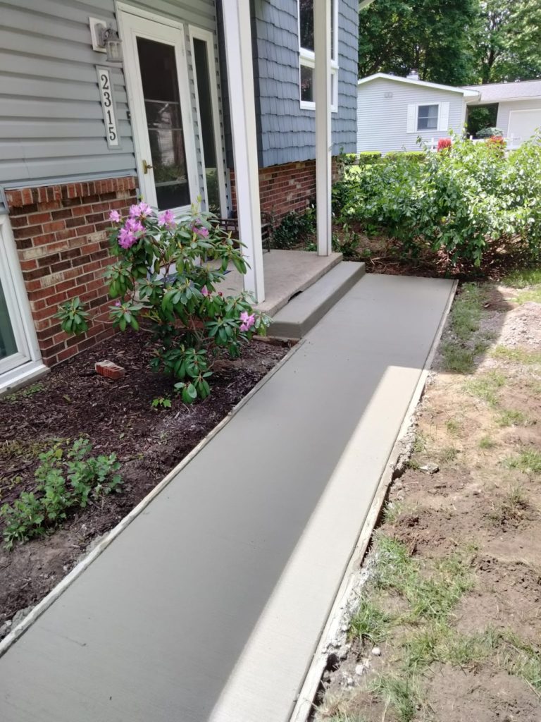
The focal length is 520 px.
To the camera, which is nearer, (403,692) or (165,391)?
(403,692)

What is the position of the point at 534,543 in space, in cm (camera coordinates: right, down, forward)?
(108, 74, 213)

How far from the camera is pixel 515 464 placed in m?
2.62

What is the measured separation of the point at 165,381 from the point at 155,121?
110 inches

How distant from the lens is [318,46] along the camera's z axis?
17.6 feet

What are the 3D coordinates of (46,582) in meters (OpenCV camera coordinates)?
(-0.85, 0.84, 1.99)

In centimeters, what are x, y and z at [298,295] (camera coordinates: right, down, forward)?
(26, -63, 497)

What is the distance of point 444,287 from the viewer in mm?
5641

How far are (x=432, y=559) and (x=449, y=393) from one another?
1.51 meters

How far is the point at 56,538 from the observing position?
7.24ft

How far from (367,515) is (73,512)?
1.31 m

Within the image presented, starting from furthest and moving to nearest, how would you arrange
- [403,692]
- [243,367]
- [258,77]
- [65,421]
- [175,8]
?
[258,77], [175,8], [243,367], [65,421], [403,692]

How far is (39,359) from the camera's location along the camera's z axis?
3562 millimetres

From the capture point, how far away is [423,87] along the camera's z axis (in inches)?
923

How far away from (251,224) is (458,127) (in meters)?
23.6

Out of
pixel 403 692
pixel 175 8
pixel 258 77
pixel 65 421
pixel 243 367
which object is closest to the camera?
pixel 403 692

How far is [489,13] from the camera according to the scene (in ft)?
114

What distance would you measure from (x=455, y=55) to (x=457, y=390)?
1260 inches

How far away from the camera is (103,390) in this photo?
338 cm

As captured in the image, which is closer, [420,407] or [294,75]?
[420,407]

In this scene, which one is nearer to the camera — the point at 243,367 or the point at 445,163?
the point at 243,367

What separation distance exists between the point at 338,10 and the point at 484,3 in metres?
33.6

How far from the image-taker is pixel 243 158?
3.90 metres
